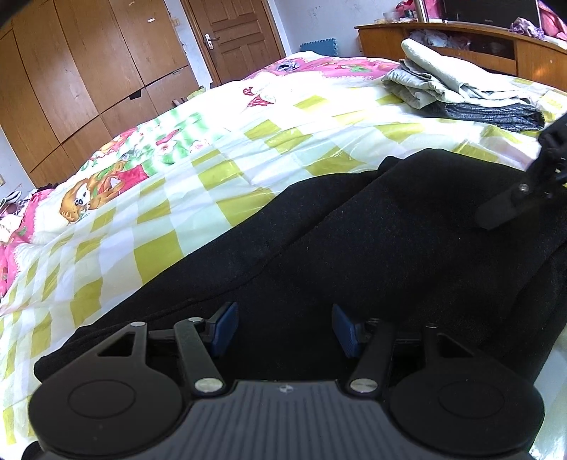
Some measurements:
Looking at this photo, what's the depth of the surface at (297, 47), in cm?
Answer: 220.8
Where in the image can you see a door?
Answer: (234, 35)
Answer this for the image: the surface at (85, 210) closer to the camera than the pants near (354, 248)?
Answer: no
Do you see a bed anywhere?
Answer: yes
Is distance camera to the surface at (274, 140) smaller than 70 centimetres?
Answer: yes
